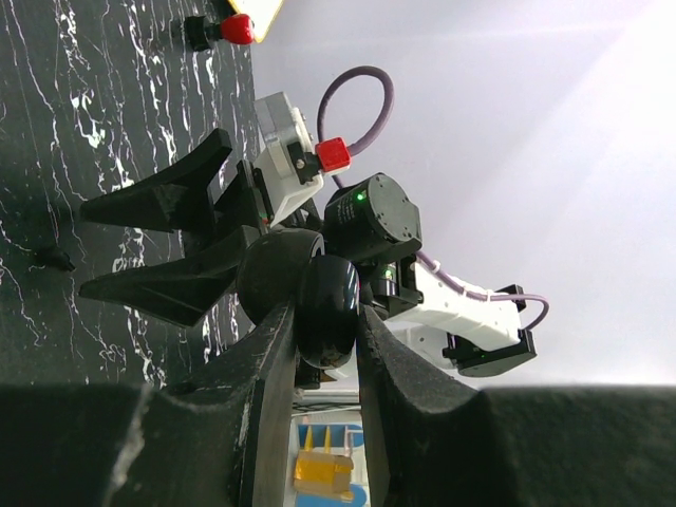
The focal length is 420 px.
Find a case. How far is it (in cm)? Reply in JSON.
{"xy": [330, 285], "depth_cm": 13.0}
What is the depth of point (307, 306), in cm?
12.8
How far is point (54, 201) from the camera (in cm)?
28.4
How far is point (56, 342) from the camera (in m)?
0.281
